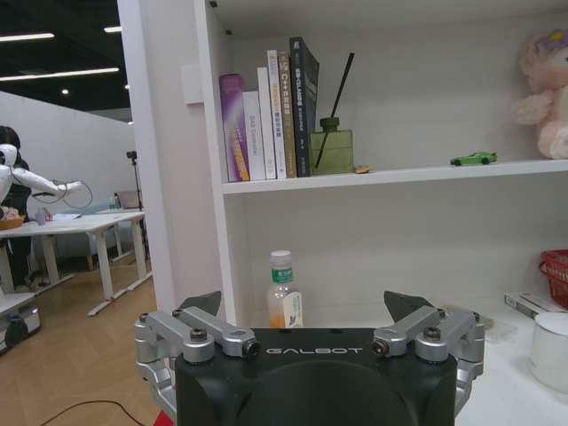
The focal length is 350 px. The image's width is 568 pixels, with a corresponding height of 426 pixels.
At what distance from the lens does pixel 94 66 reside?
17.902 feet

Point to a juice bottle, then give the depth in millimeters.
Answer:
(284, 293), 672 millimeters

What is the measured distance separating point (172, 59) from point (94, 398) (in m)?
1.797

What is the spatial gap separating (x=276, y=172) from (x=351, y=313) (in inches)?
16.30

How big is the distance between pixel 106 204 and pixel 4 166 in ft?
6.680

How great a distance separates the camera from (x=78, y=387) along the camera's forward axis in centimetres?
191.8

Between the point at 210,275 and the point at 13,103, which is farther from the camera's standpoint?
the point at 13,103

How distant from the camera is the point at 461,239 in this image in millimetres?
873

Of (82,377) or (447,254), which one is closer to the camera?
(447,254)

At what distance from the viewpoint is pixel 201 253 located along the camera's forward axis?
3.007 feet

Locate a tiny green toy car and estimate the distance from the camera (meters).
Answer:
[473,158], 0.677 meters

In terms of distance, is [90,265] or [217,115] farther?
[90,265]

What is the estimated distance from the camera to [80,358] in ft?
7.262

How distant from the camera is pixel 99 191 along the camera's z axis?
4.775 meters

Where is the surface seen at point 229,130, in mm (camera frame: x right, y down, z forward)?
(-108, -171, 677)

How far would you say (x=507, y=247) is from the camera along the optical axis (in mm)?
872

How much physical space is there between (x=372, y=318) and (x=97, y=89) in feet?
20.170

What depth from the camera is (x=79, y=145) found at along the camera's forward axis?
4.525 meters

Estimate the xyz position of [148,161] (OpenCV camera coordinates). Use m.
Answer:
(-0.342, -0.143, 0.873)
